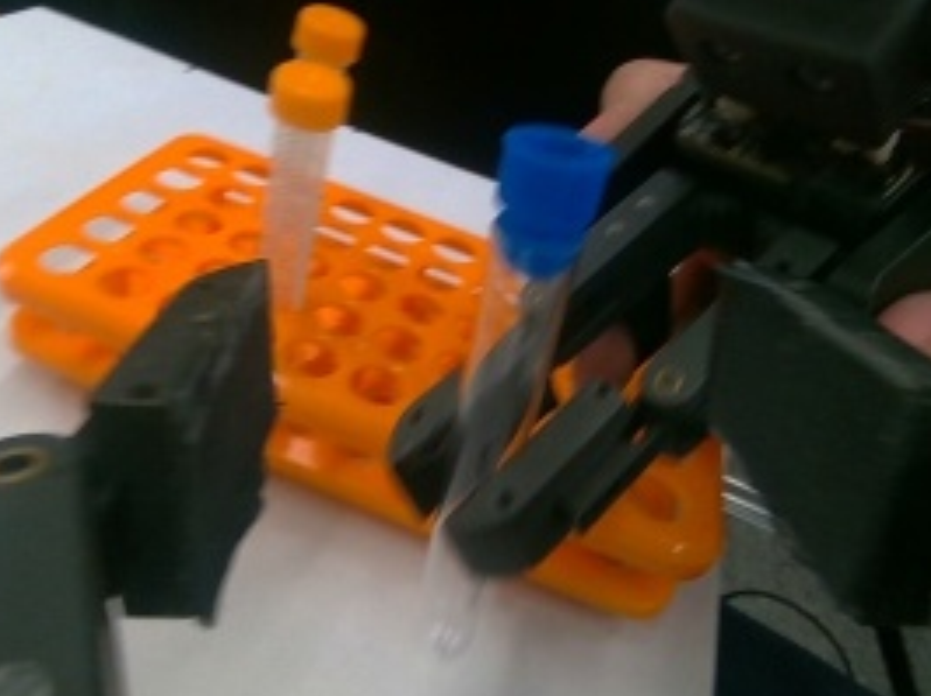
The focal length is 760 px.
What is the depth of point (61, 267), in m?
0.26
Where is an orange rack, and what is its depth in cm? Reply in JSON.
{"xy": [162, 225], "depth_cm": 27.7}
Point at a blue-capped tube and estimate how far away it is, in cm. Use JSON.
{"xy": [554, 162], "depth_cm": 11.1}
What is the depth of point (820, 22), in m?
0.12
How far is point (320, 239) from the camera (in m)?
0.30
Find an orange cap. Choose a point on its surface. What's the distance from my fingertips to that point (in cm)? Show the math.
Where the fingertips would meet: pixel (482, 317), depth ~ 11.2 cm
Orange cap: pixel (309, 85), depth ~ 20.3 cm
Ahead = object depth - fingertip depth = 20.3 - 11.2 = 9.1 cm
Right of the fingertips ~ -3.8 cm
Down from the fingertips ~ -6.0 cm
Distance = sqrt(ahead**2 + right**2 + down**2) = sqrt(9.1**2 + (-3.8)**2 + (-6.0)**2) = 11.5 cm
